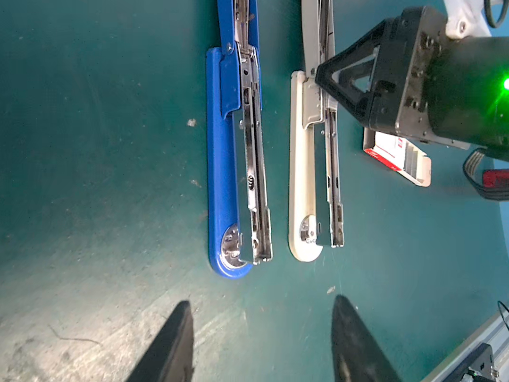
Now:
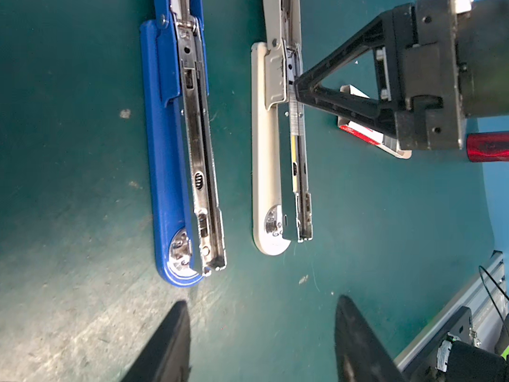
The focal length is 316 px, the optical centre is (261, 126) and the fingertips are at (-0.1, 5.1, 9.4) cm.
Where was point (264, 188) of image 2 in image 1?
[300, 199]
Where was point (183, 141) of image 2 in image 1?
[239, 148]
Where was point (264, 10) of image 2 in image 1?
[304, 43]
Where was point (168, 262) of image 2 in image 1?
[220, 254]
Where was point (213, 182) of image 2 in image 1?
[263, 184]
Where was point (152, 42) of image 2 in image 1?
[216, 65]
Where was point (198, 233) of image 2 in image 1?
[249, 227]
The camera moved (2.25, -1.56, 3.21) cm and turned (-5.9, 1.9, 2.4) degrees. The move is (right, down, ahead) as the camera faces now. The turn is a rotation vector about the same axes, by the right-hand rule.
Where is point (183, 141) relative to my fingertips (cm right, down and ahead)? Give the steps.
Match in image 1: (239, 148)
Lens distortion: small
Without the rotation = (239, 148) rotated by (5.9, -1.9, -2.4) degrees = (229, 117)
Parallax in x = 229 − 183 = 46 px
Pixels from centre = 229 − 261 = -32 px
Depth = (focal length × move right − pixels from centre × move ahead) / parallax = (316 × 2.25 − (-32) × 3.21) / 46 = (711 − (-102.72)) / 46 = 813.72 / 46 = 17.7 cm
Right of the camera = (x − centre x) × depth / focal length = (183 − 261) × 17.7 / 316 = -4.4 cm
Down from the camera = (y − centre y) × depth / focal length = (141 − 126) × 17.7 / 316 = 0.8 cm
From the fingertips = (right, down, depth) − fingertips = (-4.4, 0.8, 17.7) − (-0.1, 5.1, 9.4) = (-4.3, -4.3, 8.3) cm
Would closing now pinch that exact spot? no
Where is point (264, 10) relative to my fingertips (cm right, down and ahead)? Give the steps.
Match in image 1: (304, 43)
Lens distortion: small
Without the rotation = (304, 43) rotated by (5.9, -1.9, -2.4) degrees = (290, 6)
Parallax in x = 290 − 264 = 26 px
Pixels from centre = 290 − 261 = 29 px
Depth = (focal length × move right − pixels from centre × move ahead) / parallax = (316 × 2.25 − 29 × 3.21) / 26 = (711 − 93.09) / 26 = 617.91 / 26 = 23.8 cm
Right of the camera ≈ 0.2 cm
Down from the camera ≈ -8.2 cm
From the fingertips = (right, down, depth) − fingertips = (0.2, -8.2, 23.8) − (-0.1, 5.1, 9.4) = (0.3, -13.3, 14.4) cm
Would closing now pinch that exact spot? no
